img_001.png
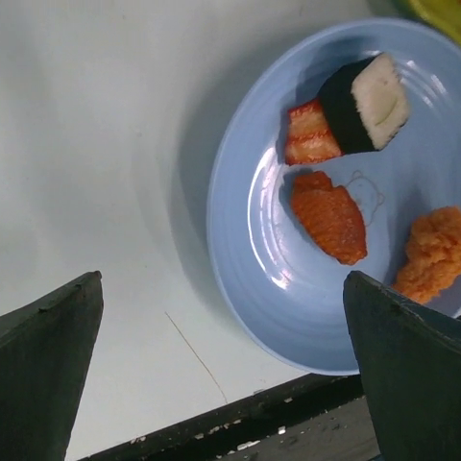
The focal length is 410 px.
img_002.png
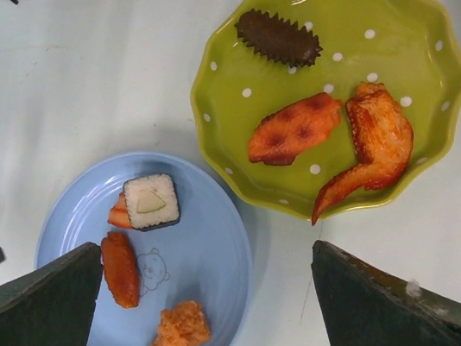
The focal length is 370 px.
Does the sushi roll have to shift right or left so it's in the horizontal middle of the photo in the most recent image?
Right.
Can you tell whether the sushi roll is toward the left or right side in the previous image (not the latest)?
Right.
